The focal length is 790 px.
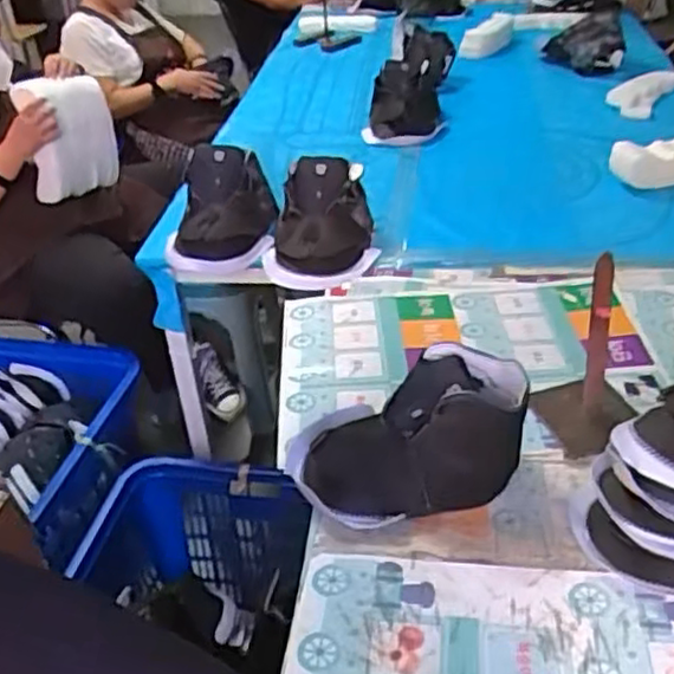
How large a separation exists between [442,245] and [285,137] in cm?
66.5

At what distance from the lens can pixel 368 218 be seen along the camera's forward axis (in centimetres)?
149.3

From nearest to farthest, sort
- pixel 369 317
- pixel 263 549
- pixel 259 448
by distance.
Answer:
pixel 369 317
pixel 263 549
pixel 259 448

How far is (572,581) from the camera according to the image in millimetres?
817

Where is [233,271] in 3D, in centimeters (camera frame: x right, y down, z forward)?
(-18.5, -11.8, 142.2)

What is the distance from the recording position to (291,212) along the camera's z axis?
141.3 cm

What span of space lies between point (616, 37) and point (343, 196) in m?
1.370

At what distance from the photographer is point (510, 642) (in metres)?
0.763

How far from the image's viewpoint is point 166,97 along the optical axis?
2387mm

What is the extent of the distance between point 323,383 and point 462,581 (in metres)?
0.366

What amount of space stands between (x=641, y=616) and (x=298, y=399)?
500mm

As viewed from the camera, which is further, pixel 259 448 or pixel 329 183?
pixel 259 448

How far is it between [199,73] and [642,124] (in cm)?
130.2

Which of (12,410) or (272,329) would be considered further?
(272,329)

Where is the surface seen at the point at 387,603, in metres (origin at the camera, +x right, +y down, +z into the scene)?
(0.051, 0.270, 0.807)

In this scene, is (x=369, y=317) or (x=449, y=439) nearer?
(x=449, y=439)

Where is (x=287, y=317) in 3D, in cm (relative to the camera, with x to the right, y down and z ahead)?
(-7.8, -3.1, 126.4)

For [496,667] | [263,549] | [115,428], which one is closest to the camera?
[496,667]

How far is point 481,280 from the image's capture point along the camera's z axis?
1.332m

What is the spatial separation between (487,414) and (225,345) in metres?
1.463

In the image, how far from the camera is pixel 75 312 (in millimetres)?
1843

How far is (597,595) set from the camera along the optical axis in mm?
799

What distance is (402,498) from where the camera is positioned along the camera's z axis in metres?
0.890
